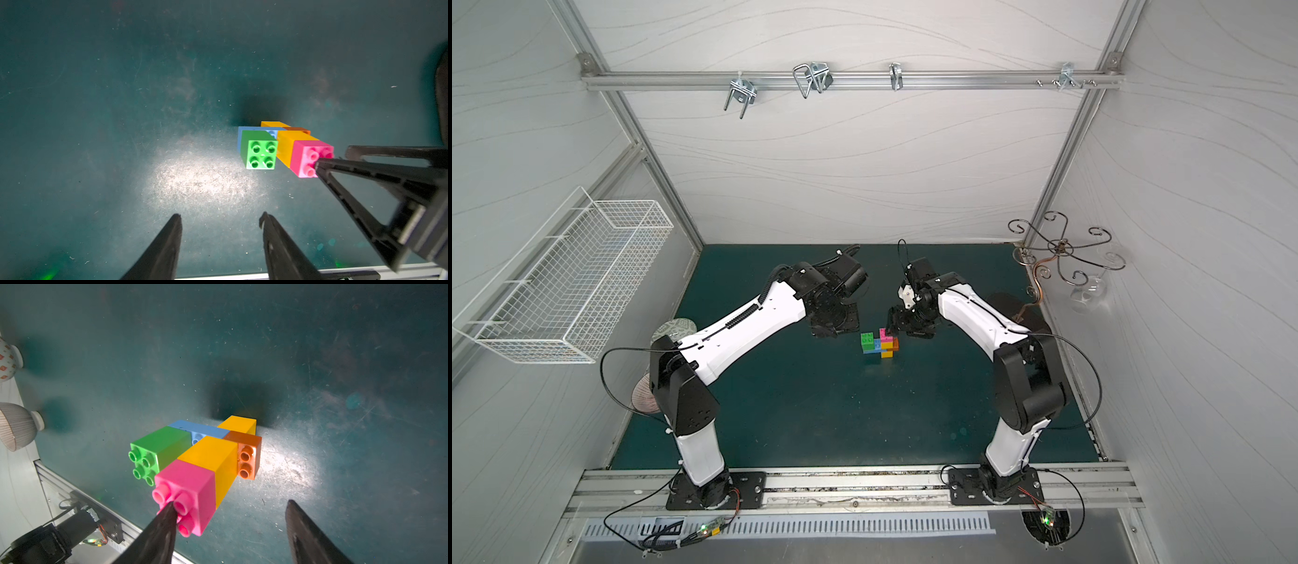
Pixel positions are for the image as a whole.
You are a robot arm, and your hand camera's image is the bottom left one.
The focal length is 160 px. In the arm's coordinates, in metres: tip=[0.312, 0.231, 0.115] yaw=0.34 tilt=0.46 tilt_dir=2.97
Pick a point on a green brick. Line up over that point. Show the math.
Green brick: pixel (165, 441)
Where the gripper would land: (244, 477)
Gap right in the image ≈ -0.063 m
Gap up in the image ≈ 0.026 m
Image right, in the arm's axes = (cos(yaw), sin(yaw)) = (cos(0.34), sin(0.34)) = (0.943, 0.333)
Image up, in the arm's axes = (-sin(yaw), cos(yaw)) = (-0.333, 0.943)
Move = gap right * image right + gap up * image up = -0.063 * (0.943, 0.333) + 0.026 * (-0.333, 0.943) = (-0.068, 0.004) m
Target = tip + move = (0.312, 0.231) + (-0.068, 0.004) = (0.244, 0.235) m
Distance to move = sqrt((-0.068)^2 + 0.004^2) = 0.068 m
Lined up to begin with (within 0.02 m)? 0.068 >= 0.02, so no
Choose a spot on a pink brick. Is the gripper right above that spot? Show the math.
Pink brick: pixel (191, 485)
Where the gripper would land: (244, 477)
Gap right in the image ≈ -0.016 m
Gap up in the image ≈ 0.021 m, ignoring height (the point only appears below the landing spot because of the viewpoint)
Image right, in the arm's axes = (cos(yaw), sin(yaw)) = (cos(0.34), sin(0.34)) = (0.943, 0.333)
Image up, in the arm's axes = (-sin(yaw), cos(yaw)) = (-0.333, 0.943)
Move = gap right * image right + gap up * image up = -0.016 * (0.943, 0.333) + 0.021 * (-0.333, 0.943) = (-0.022, 0.014) m
Target = tip + move = (0.312, 0.231) + (-0.022, 0.014) = (0.290, 0.245) m
Distance to move = sqrt((-0.022)^2 + 0.014^2) = 0.026 m
Lined up (within 0.02 m)? 0.026 >= 0.02, so no
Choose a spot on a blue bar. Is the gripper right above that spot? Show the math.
Blue bar: pixel (198, 426)
Where the gripper would land: (244, 477)
Gap right in the image ≈ -0.052 m
Gap up in the image ≈ 0.030 m
Image right, in the arm's axes = (cos(yaw), sin(yaw)) = (cos(0.34), sin(0.34)) = (0.943, 0.333)
Image up, in the arm's axes = (-sin(yaw), cos(yaw)) = (-0.333, 0.943)
Move = gap right * image right + gap up * image up = -0.052 * (0.943, 0.333) + 0.030 * (-0.333, 0.943) = (-0.059, 0.011) m
Target = tip + move = (0.312, 0.231) + (-0.059, 0.011) = (0.253, 0.242) m
Distance to move = sqrt((-0.059)^2 + 0.011^2) = 0.060 m
Lined up (within 0.02 m)? 0.060 >= 0.02, so no
